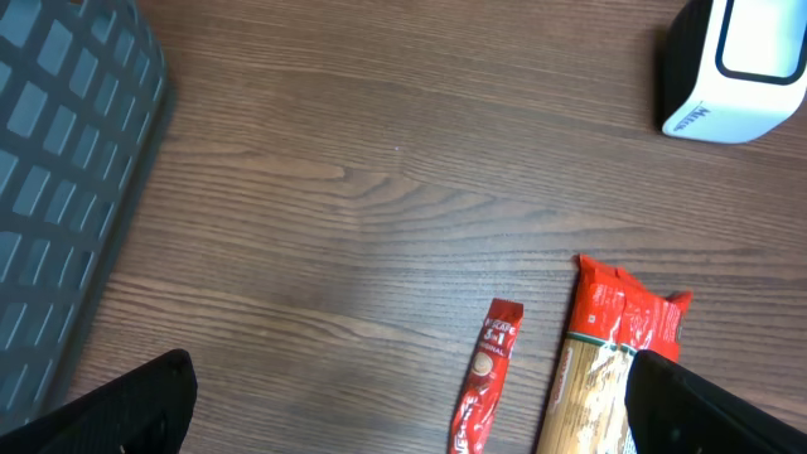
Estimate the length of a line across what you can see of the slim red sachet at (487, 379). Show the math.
Actual size ≈ 2.6 cm
Edges: (468, 373), (502, 384)
Size in pixels = √((502 - 468)² + (384 - 373)²) = 36 px
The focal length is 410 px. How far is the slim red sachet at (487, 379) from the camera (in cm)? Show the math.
Depth = focal length × actual size / size in pixels = 410 × 2.6 / 36 = 29.6 cm
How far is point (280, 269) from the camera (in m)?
0.332
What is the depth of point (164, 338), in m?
0.316
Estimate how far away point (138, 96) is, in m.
0.306
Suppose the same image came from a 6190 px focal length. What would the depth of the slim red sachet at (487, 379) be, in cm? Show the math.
Depth = focal length × actual size / size in pixels = 6190 × 2.6 / 36 = 447.1 cm
